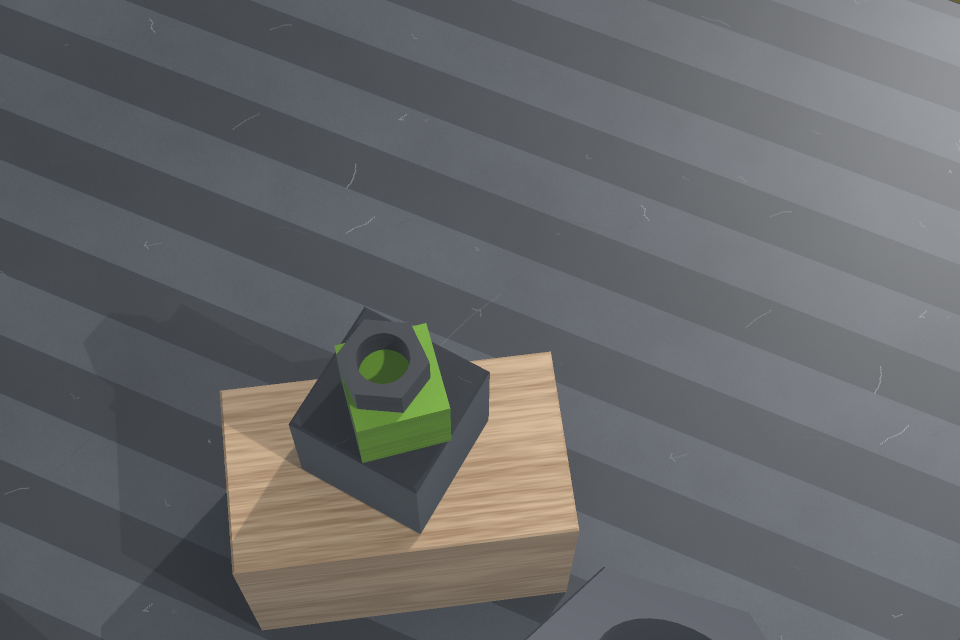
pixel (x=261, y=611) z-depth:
477 millimetres
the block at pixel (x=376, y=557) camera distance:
440 millimetres
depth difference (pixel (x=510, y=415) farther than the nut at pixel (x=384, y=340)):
63 millimetres
